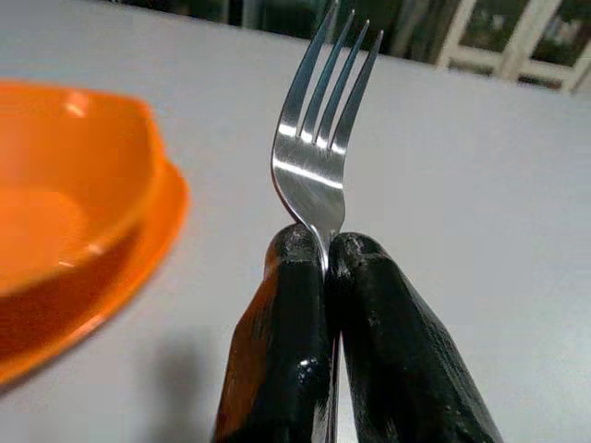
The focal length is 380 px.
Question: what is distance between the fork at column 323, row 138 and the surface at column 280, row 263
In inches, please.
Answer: 2.4

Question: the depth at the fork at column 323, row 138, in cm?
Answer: 12.5

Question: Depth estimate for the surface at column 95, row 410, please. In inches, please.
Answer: 5.6

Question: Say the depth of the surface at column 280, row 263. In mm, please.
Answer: 78

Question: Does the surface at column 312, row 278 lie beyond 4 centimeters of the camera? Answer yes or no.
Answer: Yes

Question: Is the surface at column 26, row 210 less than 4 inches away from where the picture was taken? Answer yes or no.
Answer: No

